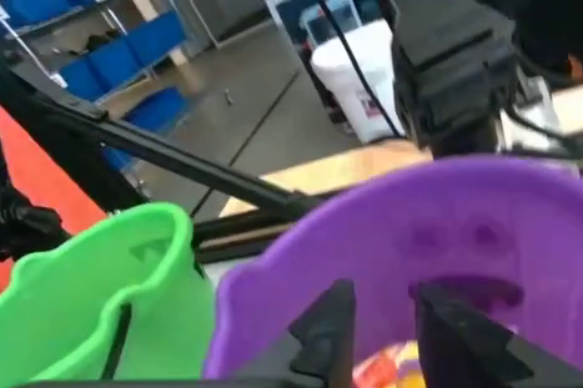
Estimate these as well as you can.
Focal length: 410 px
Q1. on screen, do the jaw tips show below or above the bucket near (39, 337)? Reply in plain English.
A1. The jaw tips appear above the bucket near (39, 337) in the image.

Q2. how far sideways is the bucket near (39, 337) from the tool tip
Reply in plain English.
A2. Compared with the fingertips, the bucket near (39, 337) sits off to the side by 0.244 m left.

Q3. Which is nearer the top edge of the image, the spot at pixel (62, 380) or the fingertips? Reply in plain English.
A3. The fingertips are nearer the top of the image than the spot at pixel (62, 380).

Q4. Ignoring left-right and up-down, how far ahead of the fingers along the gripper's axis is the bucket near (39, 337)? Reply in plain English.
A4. The gripper's remaining advance to be level with the bucket near (39, 337) is 0.155 m.

